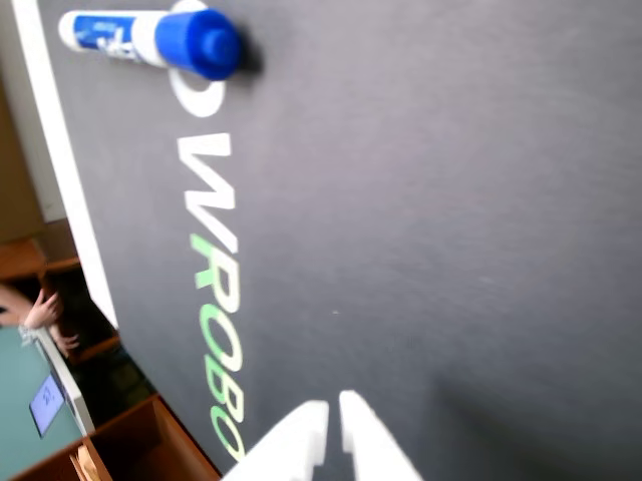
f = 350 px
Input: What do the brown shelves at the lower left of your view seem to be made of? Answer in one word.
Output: Wood
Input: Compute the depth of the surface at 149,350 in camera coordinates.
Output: Somewhere near 29.2 centimeters.
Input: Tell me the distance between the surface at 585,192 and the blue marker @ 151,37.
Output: That's roughly 11.9 centimeters.
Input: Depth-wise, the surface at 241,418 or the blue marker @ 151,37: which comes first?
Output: The blue marker @ 151,37 is the nearer one.
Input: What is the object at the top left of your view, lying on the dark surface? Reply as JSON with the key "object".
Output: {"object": "blue and white marker"}
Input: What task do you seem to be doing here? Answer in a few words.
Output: Reaching to pick up a marker
